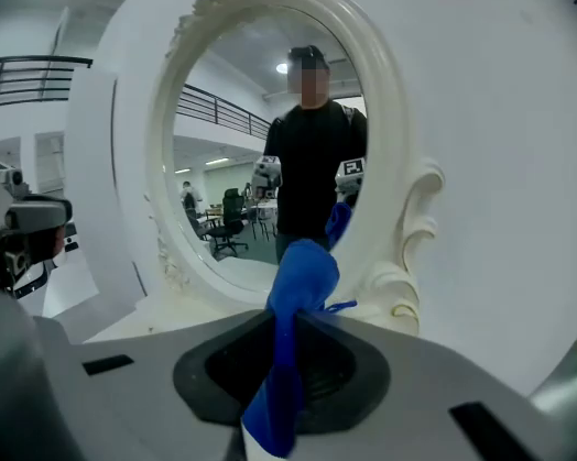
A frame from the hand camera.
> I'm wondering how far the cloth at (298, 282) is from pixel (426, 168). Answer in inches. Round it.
7 inches.
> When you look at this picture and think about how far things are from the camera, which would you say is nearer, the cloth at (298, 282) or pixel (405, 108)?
The cloth at (298, 282).
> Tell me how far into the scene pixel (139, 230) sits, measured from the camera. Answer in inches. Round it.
23 inches.
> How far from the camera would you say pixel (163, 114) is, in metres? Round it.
0.30 metres.
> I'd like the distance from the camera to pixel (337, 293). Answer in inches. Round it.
9 inches.
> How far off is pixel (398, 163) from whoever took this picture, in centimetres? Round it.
15 centimetres.
